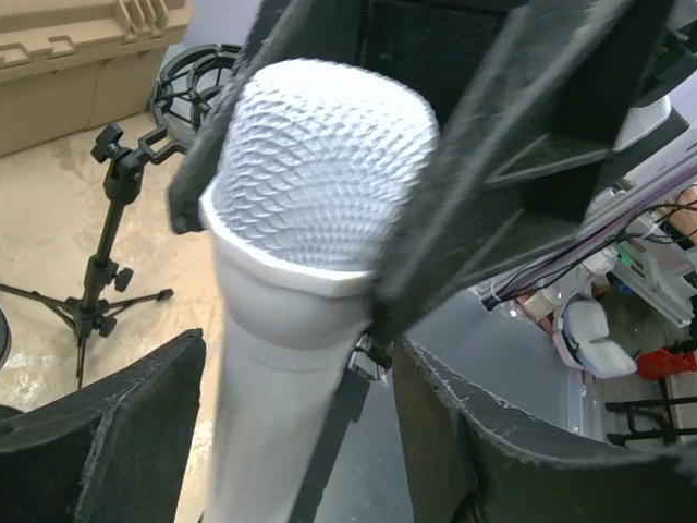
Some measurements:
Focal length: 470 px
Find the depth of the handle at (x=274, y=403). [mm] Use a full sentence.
The range from the camera to the handle at (x=274, y=403) is 114 mm.
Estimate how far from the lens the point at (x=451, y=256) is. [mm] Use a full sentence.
Seen from the camera, the point at (x=451, y=256) lies at a depth of 94 mm.
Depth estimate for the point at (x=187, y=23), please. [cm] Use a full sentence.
From the viewpoint of this photo, the point at (x=187, y=23) is 57.3 cm away.
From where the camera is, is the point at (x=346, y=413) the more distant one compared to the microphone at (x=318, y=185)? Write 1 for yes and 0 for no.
1
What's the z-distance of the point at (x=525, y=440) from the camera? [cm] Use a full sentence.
From the lens, the point at (x=525, y=440) is about 7.0 cm away.
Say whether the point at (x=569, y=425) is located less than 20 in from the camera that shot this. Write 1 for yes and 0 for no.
0
